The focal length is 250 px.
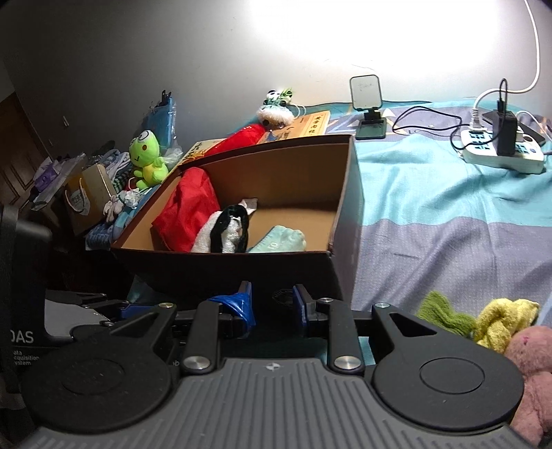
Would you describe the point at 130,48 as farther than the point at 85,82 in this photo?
No

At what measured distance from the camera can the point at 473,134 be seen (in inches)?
13.63

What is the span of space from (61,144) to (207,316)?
7.074 feet

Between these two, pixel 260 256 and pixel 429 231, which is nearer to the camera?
pixel 260 256

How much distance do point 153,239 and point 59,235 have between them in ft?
3.082

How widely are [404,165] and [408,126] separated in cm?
13.0

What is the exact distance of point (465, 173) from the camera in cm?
31.0

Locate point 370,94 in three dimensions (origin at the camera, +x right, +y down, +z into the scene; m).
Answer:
(0.215, -0.292, 0.497)

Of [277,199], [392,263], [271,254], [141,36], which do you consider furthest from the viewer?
[141,36]

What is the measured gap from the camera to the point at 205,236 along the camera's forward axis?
1.154 feet

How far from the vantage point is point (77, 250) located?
94.9 centimetres

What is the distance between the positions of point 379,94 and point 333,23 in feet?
0.748

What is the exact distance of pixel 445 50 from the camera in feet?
1.343

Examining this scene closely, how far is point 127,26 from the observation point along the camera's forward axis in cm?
62.9

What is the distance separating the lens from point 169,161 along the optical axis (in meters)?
0.793

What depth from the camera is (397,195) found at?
1.161ft

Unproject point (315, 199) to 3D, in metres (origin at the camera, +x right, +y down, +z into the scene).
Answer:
(0.065, -0.041, 0.413)

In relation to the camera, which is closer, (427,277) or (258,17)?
(427,277)

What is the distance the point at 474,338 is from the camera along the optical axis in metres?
0.164

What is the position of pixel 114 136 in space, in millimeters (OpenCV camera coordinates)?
(-827, -454, 1092)

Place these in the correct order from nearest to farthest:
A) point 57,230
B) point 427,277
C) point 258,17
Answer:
point 427,277 < point 258,17 < point 57,230

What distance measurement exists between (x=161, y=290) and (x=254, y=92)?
0.621m

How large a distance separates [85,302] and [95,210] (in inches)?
30.32
